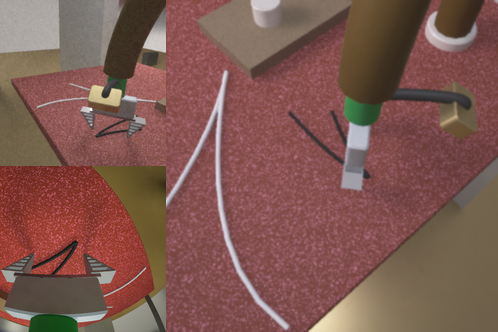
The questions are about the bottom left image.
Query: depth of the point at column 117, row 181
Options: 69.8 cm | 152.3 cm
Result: 69.8 cm
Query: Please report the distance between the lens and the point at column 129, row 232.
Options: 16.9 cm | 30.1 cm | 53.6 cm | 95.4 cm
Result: 16.9 cm
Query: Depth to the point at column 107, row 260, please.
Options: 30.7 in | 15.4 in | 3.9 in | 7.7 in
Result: 7.7 in
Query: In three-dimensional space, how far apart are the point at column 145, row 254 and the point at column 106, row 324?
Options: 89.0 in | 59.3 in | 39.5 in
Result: 59.3 in
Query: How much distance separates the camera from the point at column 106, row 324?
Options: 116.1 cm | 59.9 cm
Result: 116.1 cm
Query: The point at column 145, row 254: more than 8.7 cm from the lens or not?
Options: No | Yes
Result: Yes
